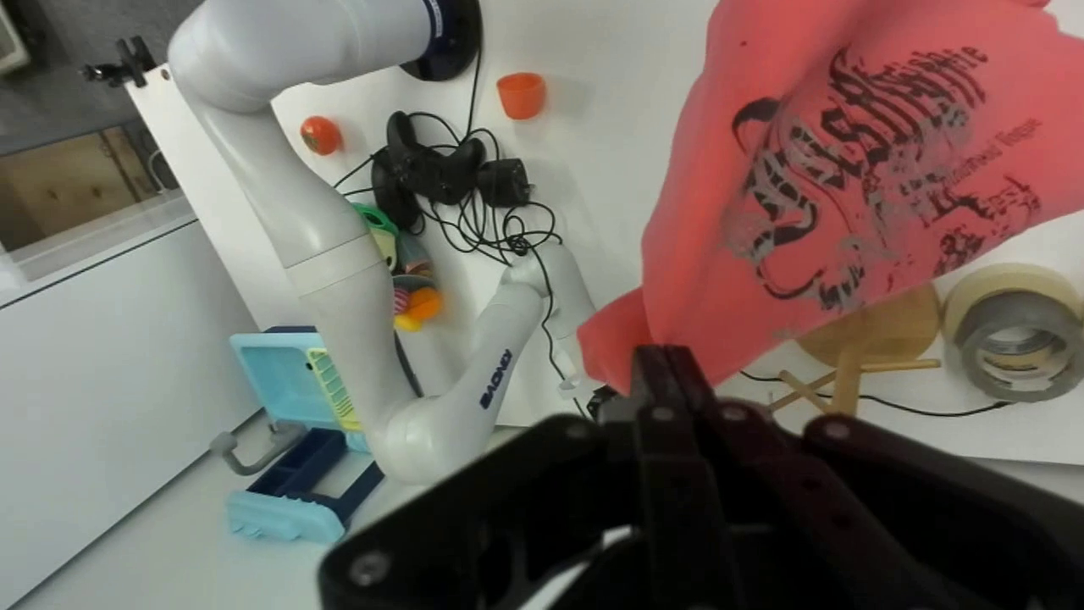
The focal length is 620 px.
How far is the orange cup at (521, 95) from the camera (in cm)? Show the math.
Physical size ≈ 6.0 cm
Endpoints: (521, 73), (521, 119)
Size in the image = 119 - 73 = 46 px
Distance from the camera = focal length × physical size / size in the image = 620 × 6.0 / 46 = 80.9 cm
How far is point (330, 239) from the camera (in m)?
0.595
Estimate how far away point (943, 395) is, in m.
0.760
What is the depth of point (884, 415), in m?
0.808
